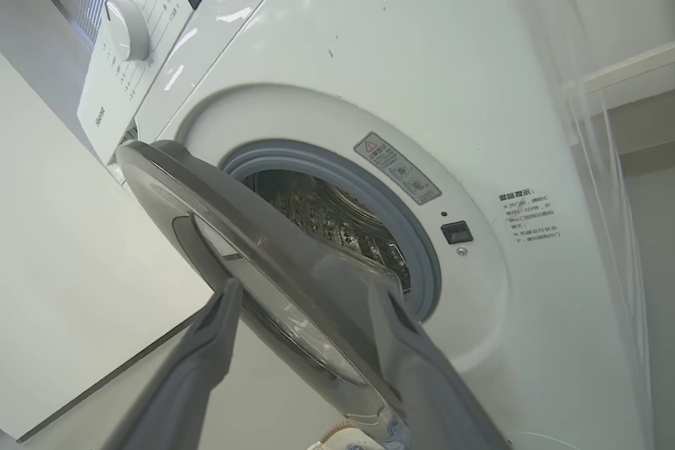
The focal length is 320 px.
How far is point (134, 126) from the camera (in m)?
0.424
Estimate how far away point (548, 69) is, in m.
0.161
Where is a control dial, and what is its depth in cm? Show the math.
Position in the image: (129, 25)
Endpoints: (108, 32), (147, 27)
Span in pixels = sqrt((147 - 108)**2 + (32 - 27)**2) = 39 px
Physical span ~ 3.8 cm
Depth = focal length * physical span / span in pixels = 320 * 3.8 / 39 = 31.2 cm
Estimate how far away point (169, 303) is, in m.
1.765
